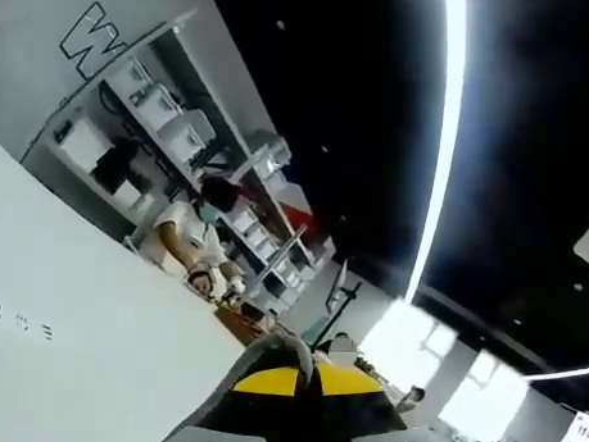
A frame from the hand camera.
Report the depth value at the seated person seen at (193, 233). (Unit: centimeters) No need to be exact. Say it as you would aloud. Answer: one hundred fifty-seven centimetres
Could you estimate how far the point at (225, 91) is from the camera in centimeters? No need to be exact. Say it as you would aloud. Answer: two hundred fifty-nine centimetres
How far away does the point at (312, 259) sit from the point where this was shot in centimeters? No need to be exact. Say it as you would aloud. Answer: four hundred thirty-four centimetres
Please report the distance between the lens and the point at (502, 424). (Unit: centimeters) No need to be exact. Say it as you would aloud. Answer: three hundred two centimetres
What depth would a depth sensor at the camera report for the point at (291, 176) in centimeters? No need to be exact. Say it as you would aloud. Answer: four hundred nine centimetres
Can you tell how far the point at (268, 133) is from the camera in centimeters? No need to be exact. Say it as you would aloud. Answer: two hundred eighty-six centimetres
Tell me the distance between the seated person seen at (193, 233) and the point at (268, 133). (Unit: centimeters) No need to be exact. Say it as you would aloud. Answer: one hundred sixty-eight centimetres
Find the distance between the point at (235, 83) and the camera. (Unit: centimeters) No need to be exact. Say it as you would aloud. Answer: two hundred sixty-four centimetres
